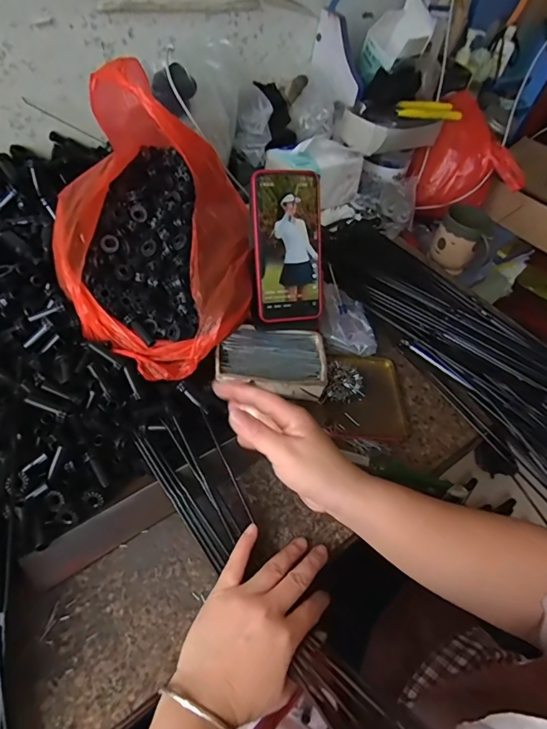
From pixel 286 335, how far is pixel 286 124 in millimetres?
425

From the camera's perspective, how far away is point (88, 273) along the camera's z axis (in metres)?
0.43

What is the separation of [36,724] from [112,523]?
0.449 ft

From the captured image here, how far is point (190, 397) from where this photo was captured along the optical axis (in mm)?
455

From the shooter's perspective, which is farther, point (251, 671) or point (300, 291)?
point (300, 291)

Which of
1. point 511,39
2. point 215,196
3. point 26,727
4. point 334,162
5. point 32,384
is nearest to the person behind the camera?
point 26,727

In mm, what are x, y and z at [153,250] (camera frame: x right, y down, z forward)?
(-129, -123, 455)

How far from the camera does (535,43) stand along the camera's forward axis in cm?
105.7

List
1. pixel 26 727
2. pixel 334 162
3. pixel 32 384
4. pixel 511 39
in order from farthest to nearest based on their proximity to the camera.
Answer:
pixel 511 39 → pixel 334 162 → pixel 32 384 → pixel 26 727

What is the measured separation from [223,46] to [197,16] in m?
0.09

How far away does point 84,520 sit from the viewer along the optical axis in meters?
0.36

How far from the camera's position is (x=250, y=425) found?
0.33m

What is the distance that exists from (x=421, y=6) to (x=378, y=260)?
0.50m

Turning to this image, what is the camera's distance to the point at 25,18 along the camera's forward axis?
512 mm

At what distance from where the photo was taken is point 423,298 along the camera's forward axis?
1.846ft

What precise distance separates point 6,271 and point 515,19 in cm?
126.3

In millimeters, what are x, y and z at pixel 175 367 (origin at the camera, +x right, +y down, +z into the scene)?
(-105, 3, 455)

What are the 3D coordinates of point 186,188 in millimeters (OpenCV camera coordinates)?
(-103, -208, 499)

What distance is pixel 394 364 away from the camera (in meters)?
0.56

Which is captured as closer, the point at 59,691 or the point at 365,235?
the point at 59,691

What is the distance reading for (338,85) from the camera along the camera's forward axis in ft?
2.50

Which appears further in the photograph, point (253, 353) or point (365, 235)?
point (365, 235)

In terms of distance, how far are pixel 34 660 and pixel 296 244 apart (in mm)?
446
